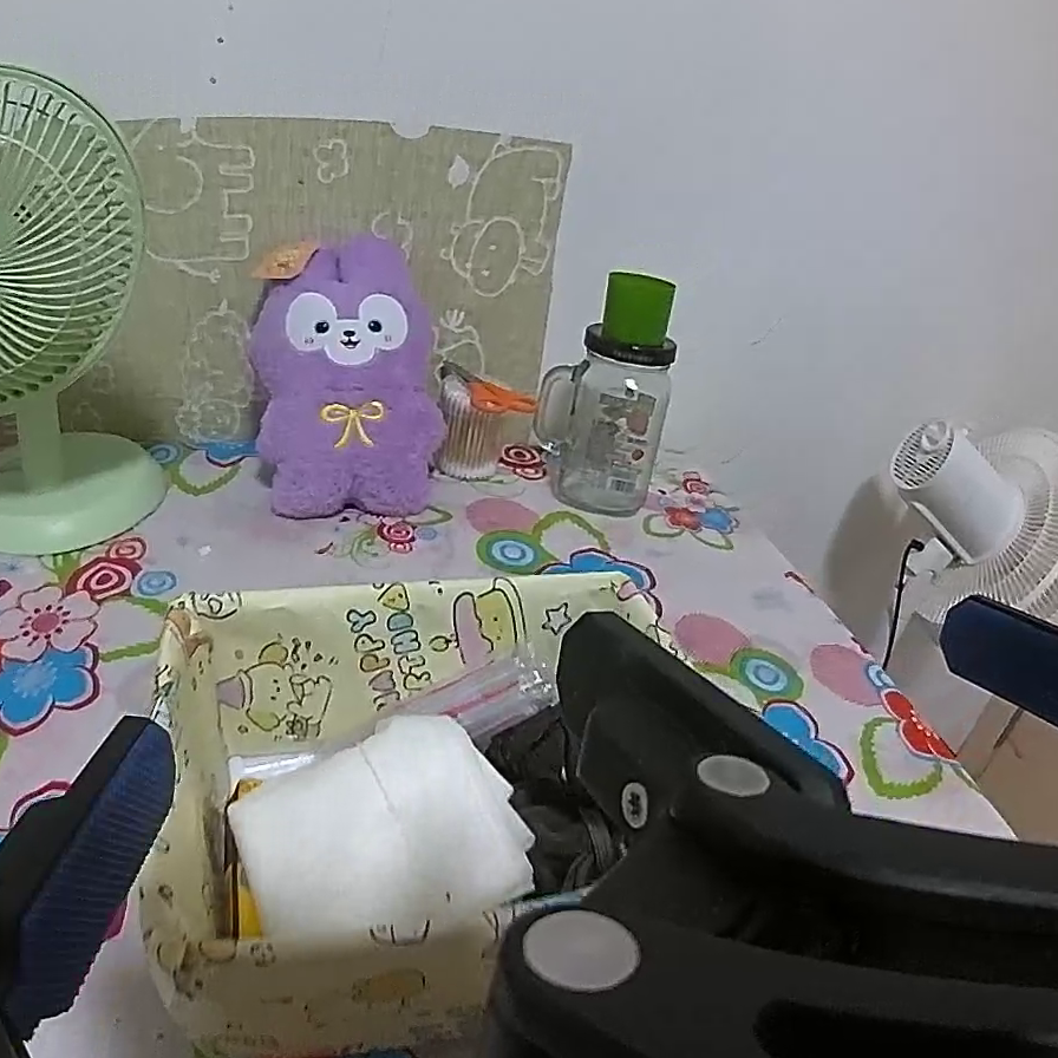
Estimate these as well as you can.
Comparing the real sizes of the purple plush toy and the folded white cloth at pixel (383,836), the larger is the purple plush toy.
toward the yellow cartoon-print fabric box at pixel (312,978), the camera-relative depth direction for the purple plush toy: closer
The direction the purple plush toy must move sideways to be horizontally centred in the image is right.
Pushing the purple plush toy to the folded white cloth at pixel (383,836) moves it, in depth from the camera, closer
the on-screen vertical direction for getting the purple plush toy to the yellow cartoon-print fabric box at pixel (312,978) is down
